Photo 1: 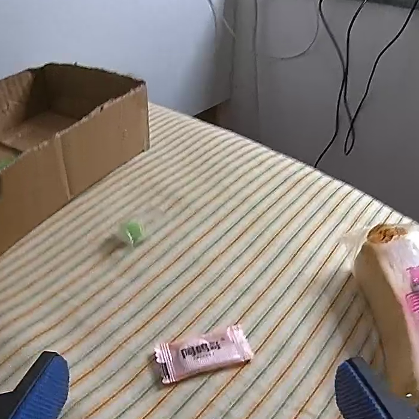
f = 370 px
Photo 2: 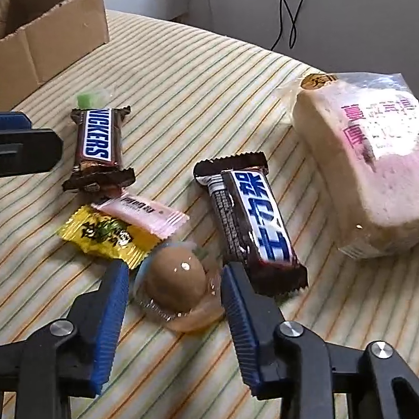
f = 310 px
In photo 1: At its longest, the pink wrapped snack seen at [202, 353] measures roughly 5 cm.
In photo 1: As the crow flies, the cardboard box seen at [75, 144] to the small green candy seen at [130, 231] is 8 cm.
